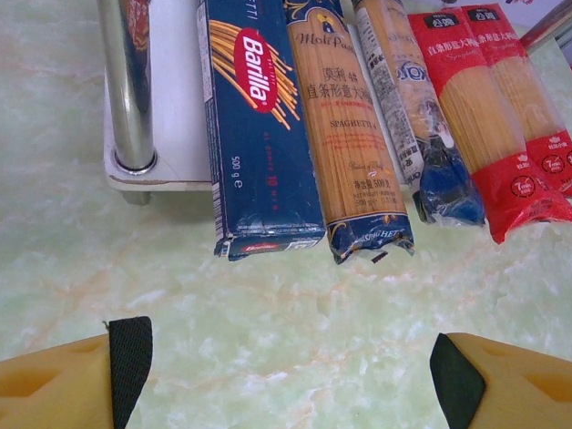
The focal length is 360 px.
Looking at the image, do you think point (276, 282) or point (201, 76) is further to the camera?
point (276, 282)

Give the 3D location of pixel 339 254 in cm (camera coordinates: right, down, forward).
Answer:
(4.0, 3.0, 26.7)

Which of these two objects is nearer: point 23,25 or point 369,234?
point 369,234

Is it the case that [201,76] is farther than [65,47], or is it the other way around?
[65,47]

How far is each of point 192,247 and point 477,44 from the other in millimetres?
382

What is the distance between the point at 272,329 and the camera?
308 millimetres

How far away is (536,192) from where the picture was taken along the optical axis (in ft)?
1.061

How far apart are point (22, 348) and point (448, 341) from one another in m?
0.278

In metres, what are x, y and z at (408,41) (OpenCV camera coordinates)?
(0.126, -0.177, 0.365)

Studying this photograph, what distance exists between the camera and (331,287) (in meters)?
0.343

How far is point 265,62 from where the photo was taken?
28.0cm

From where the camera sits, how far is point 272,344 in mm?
303

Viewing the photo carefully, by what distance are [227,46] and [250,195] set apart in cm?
12.6

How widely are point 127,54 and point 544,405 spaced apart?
178 millimetres

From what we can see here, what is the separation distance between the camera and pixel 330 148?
29.0 cm

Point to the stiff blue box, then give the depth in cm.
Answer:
(260, 134), 25.1 cm

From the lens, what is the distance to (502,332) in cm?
39.6

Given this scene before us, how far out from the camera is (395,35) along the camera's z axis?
0.362 metres
